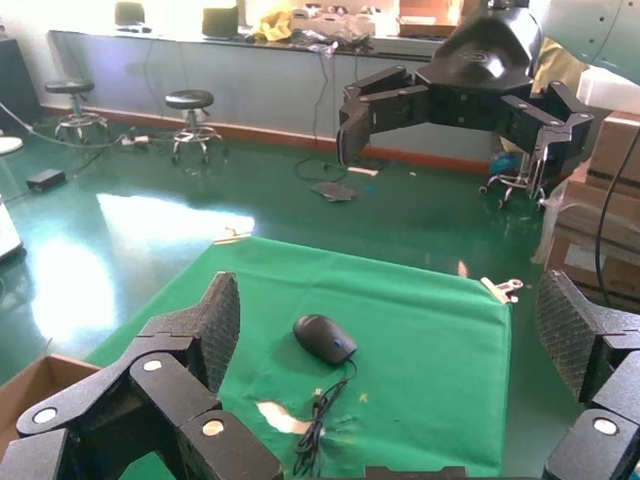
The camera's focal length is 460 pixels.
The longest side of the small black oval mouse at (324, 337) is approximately 3.8 in.
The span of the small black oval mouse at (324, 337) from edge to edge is 2.4 in.
